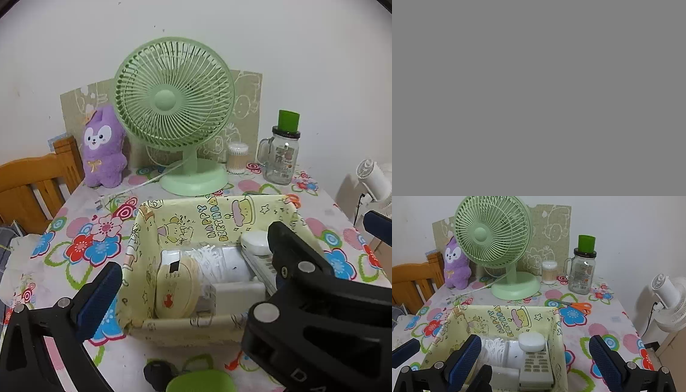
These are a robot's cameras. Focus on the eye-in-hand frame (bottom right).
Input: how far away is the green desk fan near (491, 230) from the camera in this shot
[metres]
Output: 0.263 m
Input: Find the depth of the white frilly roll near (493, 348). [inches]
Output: 9.9 in
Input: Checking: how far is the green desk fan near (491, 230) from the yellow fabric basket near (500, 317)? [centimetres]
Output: 18.8 cm
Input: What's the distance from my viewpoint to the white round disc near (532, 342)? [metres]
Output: 0.222 m
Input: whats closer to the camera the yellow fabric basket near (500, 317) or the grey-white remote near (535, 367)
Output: The grey-white remote
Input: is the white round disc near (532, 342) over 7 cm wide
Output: No
